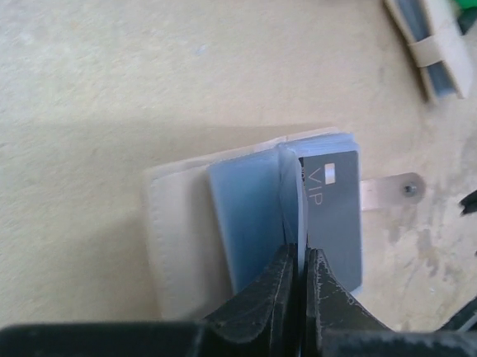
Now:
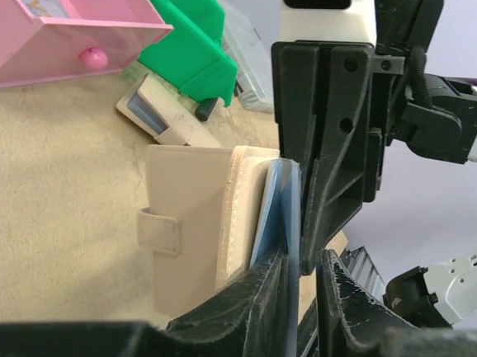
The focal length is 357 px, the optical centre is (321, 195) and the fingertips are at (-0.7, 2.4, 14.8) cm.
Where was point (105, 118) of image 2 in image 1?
[370, 7]
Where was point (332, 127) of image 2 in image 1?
out of view
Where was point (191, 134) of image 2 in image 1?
[448, 50]
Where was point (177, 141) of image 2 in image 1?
[431, 55]
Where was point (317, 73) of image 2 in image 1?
out of view
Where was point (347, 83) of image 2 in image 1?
out of view
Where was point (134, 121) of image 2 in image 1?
[395, 18]
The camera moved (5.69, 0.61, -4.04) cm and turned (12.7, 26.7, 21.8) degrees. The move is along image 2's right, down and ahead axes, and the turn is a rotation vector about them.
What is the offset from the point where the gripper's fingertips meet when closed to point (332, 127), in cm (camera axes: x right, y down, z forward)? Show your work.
Same point in image 1: out of view, so can't triangulate
Estimated depth ≈ 19.2 cm
Right of the camera = (x − centre x) × depth ÷ focal length = (332 − 321) × 19.2 ÷ 357 = 0.6 cm
Down from the camera = (y − centre y) × depth ÷ focal length = (127 − 195) × 19.2 ÷ 357 = -3.7 cm
From the fingertips = (right, down, depth) − fingertips = (0.6, -3.7, 19.2) − (-0.7, 2.4, 14.8) = (1.3, -6.1, 4.4) cm
Is that point where the fingertips would close? no
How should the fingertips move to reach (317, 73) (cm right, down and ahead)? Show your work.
Same point in image 1: out of view, so can't triangulate
Estimated depth ≈ 19.5 cm
Right of the camera = (x − centre x) × depth ÷ focal length = (317 − 321) × 19.5 ÷ 357 = -0.2 cm
Down from the camera = (y − centre y) × depth ÷ focal length = (73 − 195) × 19.5 ÷ 357 = -6.7 cm
From the fingertips = (right, down, depth) − fingertips = (-0.2, -6.7, 19.5) − (-0.7, 2.4, 14.8) = (0.5, -9.1, 4.7) cm
Is that point where the fingertips would close? no
